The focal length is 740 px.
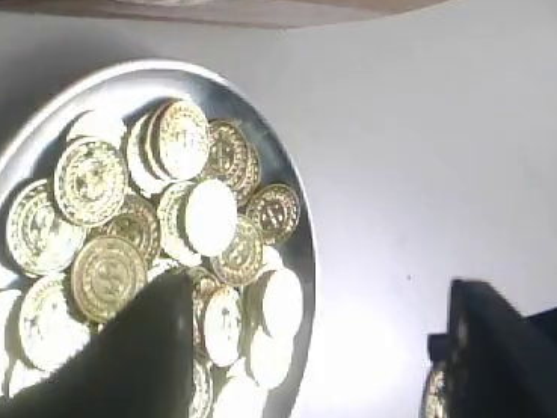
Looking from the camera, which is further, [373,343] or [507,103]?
[507,103]

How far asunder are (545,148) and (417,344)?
0.34 meters

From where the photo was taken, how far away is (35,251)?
271mm

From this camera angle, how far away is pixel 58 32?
0.924 feet

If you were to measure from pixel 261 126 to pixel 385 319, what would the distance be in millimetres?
179

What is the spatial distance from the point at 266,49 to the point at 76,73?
123 millimetres

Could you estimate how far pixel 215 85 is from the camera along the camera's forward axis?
33.5cm

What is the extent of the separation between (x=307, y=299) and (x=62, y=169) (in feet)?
0.52

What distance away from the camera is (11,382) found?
0.872ft

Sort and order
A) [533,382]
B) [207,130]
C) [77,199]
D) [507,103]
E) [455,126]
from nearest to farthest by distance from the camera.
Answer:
[533,382] → [77,199] → [207,130] → [455,126] → [507,103]

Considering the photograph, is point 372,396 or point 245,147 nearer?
point 245,147

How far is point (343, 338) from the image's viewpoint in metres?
0.44

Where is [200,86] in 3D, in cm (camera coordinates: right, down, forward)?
(-3.5, -5.5, 33.1)

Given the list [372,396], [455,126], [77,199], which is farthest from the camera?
[455,126]

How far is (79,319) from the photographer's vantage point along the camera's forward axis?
0.29 meters

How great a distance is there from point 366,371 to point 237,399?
126 mm

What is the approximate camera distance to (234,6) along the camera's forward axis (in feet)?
0.92

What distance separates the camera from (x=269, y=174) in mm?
372

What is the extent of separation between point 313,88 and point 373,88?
70 millimetres

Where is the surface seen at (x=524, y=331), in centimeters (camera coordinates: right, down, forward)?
(3.2, 1.6, 9.8)

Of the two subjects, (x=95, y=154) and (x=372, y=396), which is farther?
(x=372, y=396)

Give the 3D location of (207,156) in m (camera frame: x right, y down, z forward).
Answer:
(-0.032, -0.024, 0.341)

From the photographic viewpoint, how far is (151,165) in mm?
312
